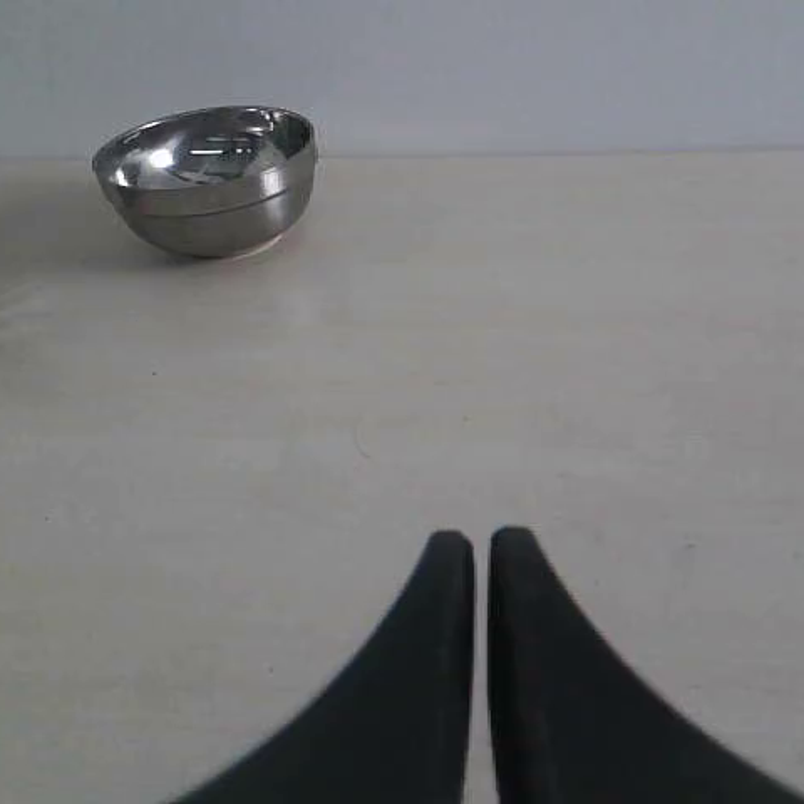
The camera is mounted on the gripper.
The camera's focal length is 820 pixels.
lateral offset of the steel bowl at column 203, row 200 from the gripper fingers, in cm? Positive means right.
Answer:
-16.1
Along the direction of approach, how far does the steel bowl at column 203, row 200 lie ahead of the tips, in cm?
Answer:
39.3
